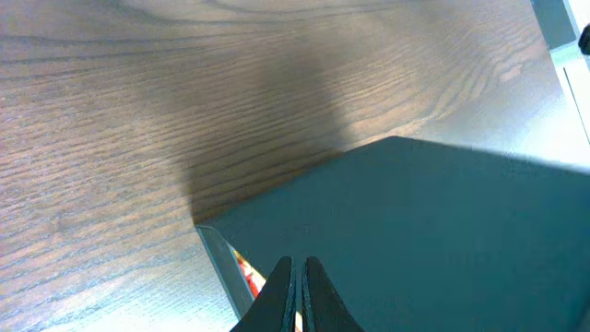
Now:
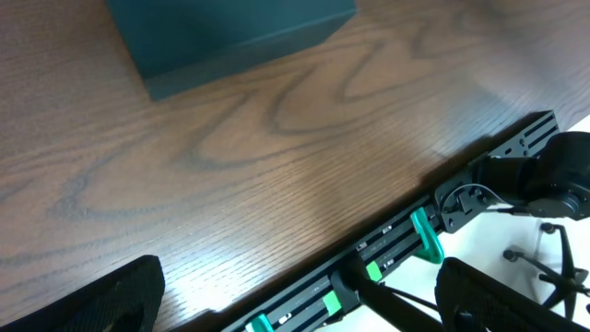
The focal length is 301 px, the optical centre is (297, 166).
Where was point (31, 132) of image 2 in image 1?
out of view
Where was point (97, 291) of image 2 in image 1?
on the gripper
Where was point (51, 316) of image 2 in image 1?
on the gripper
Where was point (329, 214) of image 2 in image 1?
out of view
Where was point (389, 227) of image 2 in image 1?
out of view
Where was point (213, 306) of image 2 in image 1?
out of view
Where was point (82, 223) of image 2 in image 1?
out of view
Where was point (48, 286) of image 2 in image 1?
out of view
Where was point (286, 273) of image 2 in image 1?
out of view
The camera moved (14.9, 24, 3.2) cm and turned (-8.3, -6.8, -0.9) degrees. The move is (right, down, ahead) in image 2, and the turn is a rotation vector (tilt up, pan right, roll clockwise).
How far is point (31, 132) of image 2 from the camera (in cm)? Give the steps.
Match in image 1: out of view, so can't triangulate
Depth by eye ≈ 25.9 cm
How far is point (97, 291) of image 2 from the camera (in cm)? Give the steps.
Match in image 1: it moves with the camera, so can't triangulate
Depth by eye ≈ 6.8 cm
